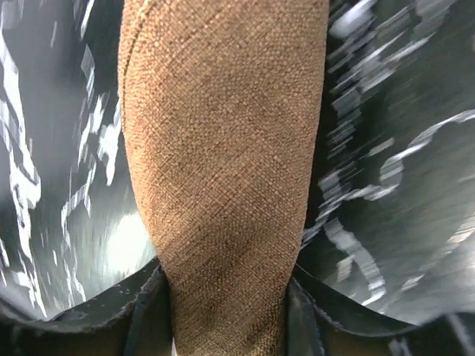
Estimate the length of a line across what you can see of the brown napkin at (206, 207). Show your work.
Actual size ≈ 5.3 cm
Endpoints: (139, 207), (305, 207)
Size in the image = 305 − 139 = 166 px
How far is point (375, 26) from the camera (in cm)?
9.6
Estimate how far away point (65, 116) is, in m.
0.168
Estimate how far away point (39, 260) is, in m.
0.249
